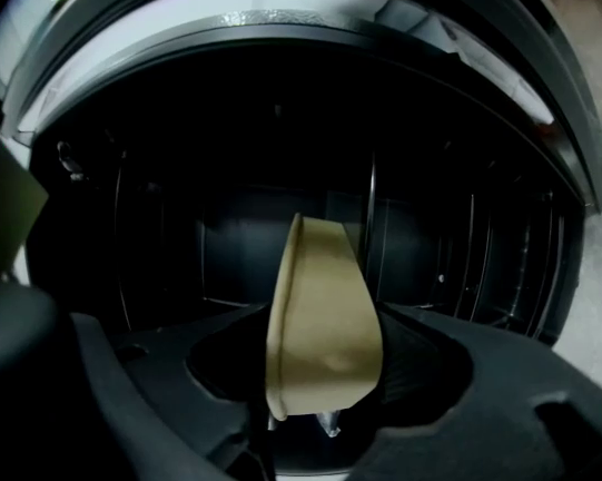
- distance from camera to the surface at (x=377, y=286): 342 millimetres
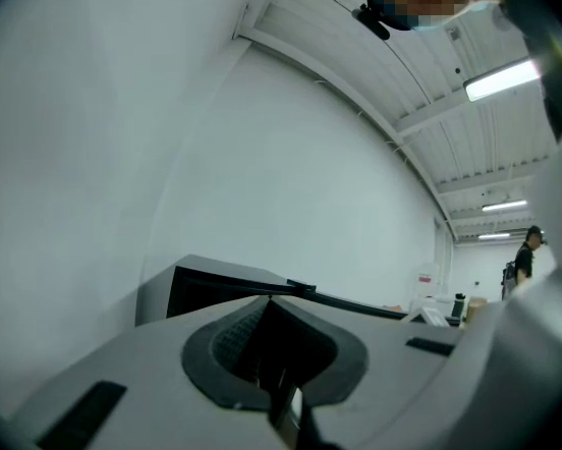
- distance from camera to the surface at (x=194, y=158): 644 millimetres
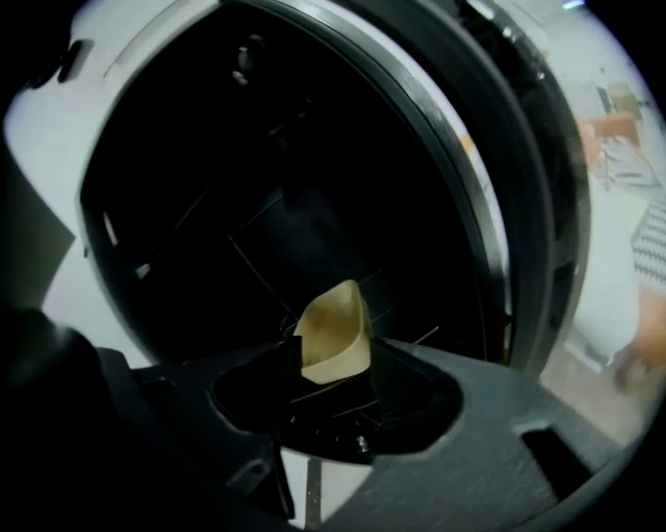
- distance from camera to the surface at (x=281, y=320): 358 millimetres
